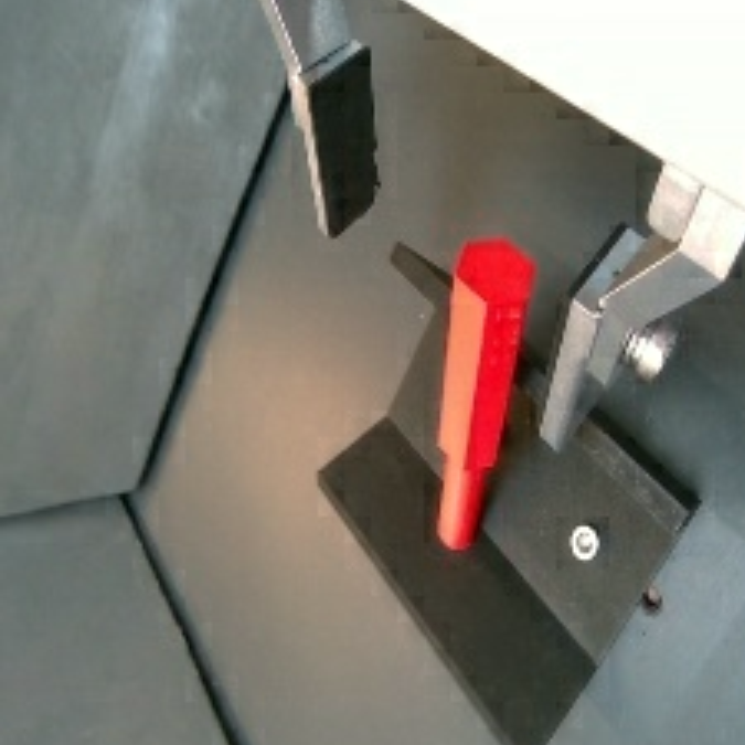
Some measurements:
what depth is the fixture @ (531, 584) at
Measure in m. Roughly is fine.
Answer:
0.20 m.
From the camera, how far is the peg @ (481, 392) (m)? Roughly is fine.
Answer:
0.15 m.
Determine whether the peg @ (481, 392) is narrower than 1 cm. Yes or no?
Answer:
No.
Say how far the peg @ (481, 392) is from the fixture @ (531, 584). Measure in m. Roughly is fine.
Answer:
0.08 m.
